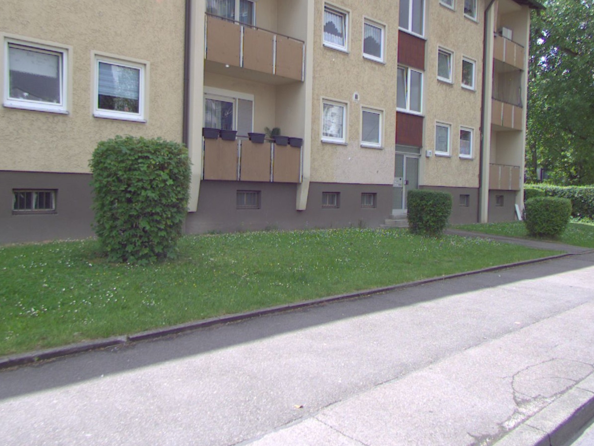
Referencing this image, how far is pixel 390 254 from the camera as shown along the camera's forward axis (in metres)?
10.00

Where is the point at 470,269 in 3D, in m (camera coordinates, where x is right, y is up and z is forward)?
(2.97, -0.76, 9.00)

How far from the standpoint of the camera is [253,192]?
12958 mm

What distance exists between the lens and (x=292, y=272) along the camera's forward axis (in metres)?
7.42

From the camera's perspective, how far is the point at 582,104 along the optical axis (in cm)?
3370

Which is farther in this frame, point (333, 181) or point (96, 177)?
point (333, 181)

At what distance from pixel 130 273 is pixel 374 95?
11973 millimetres

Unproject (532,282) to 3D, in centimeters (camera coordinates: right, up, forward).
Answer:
(374, -91, 845)

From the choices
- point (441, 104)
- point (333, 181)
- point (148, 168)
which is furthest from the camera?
point (441, 104)

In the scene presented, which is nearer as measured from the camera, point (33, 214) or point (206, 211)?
point (33, 214)

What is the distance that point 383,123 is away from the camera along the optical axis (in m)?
16.8

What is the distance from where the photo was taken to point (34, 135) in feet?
29.0

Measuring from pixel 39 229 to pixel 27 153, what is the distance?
1.42m

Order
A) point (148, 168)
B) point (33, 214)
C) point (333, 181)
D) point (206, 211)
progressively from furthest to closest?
point (333, 181)
point (206, 211)
point (33, 214)
point (148, 168)

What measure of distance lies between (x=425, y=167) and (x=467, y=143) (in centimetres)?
351

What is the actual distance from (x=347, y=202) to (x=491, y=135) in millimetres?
12390

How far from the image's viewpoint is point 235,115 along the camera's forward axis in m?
13.5

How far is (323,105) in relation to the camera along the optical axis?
14.6 metres

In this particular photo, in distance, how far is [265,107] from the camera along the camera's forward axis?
14.3 metres

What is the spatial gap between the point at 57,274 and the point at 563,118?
1176 inches

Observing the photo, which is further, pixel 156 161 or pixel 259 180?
pixel 259 180

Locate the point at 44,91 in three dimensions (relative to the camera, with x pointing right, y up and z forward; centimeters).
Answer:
(-495, 247, 903)

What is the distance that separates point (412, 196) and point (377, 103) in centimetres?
407
